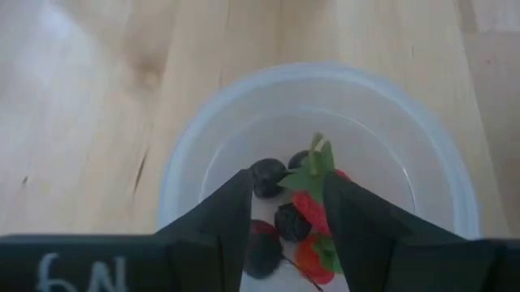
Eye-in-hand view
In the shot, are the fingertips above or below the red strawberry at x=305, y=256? above
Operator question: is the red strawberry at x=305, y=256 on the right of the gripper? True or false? true
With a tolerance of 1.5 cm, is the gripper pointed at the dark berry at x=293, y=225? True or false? false
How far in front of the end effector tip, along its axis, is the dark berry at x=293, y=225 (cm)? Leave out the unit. 1.6
